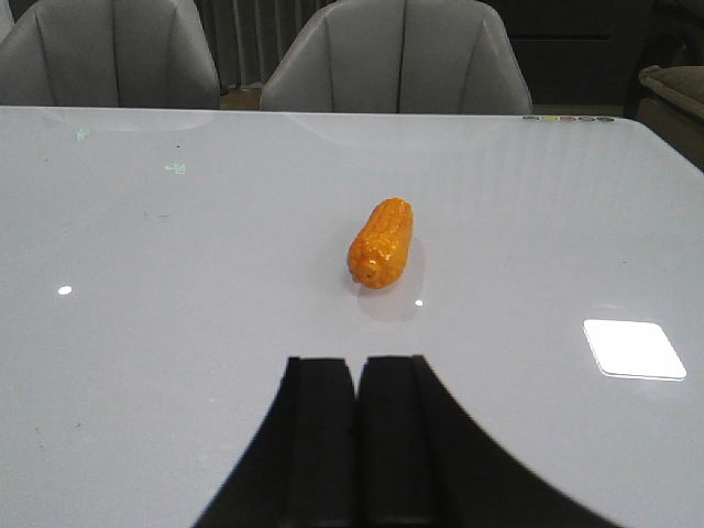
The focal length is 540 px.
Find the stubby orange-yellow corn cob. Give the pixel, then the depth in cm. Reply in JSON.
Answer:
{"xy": [382, 242], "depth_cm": 42.6}

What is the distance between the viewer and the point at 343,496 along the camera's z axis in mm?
76

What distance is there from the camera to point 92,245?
0.506 meters

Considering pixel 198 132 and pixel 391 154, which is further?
pixel 198 132

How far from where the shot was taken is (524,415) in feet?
1.080

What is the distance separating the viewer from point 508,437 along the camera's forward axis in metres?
0.315

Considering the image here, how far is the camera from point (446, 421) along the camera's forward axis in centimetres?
9.0

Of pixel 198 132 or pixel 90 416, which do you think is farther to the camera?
pixel 198 132

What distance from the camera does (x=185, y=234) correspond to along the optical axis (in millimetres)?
524

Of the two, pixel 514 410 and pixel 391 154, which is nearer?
pixel 514 410

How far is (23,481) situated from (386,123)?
66.4 centimetres

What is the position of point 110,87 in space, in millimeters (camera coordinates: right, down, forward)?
(-519, -357, 1190)

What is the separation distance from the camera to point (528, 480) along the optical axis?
76 millimetres

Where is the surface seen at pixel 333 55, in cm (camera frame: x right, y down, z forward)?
(-2.7, -36.6, 101.8)

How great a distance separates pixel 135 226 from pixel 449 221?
31.2 centimetres

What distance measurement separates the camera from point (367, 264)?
418 millimetres

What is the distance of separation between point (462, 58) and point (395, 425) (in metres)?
0.977

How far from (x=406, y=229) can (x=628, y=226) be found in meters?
0.237
